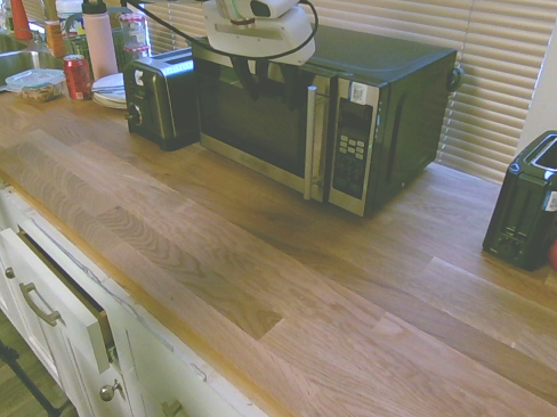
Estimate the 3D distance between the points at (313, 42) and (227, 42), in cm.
15.5
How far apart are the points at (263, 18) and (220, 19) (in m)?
0.103
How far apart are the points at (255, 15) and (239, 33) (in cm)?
7.8
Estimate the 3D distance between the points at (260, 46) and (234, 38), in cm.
5.4
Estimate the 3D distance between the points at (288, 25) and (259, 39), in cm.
7.5
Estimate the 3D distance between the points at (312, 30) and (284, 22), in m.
0.050
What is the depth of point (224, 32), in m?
0.717
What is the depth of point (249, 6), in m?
0.616
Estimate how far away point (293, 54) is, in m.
0.647
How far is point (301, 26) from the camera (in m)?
0.625
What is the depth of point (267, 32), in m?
0.657
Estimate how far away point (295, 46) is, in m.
0.630
